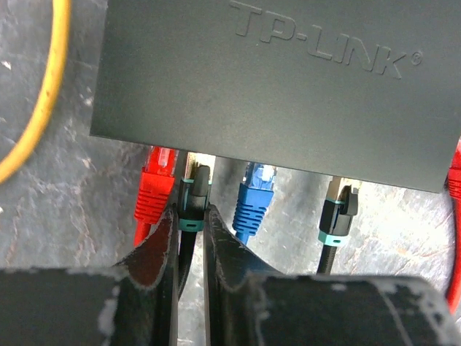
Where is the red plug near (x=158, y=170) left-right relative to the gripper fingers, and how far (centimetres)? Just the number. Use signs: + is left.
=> 1.3
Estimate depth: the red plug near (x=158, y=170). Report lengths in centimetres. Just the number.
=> 12.5
